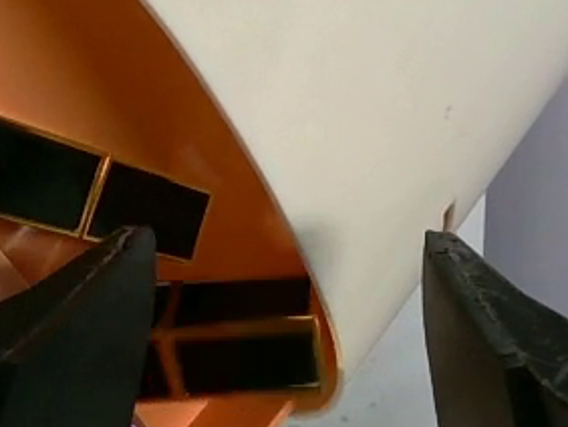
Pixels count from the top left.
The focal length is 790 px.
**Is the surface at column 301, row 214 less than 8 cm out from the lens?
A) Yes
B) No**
B) No

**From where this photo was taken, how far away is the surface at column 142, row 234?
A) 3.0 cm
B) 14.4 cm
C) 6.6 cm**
B) 14.4 cm

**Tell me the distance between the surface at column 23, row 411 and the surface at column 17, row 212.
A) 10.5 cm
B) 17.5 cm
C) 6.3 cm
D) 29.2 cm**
A) 10.5 cm

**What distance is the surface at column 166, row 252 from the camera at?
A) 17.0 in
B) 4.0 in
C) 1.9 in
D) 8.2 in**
D) 8.2 in

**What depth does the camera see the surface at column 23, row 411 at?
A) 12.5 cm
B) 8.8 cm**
B) 8.8 cm

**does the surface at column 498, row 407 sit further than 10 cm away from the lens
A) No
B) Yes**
A) No

